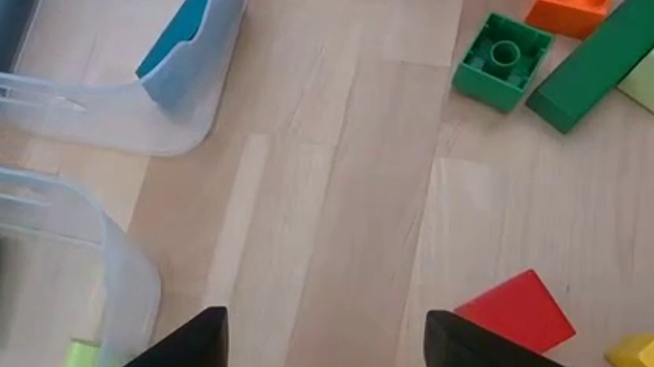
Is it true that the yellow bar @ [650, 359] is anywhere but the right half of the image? no
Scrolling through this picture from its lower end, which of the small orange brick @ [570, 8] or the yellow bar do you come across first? the yellow bar
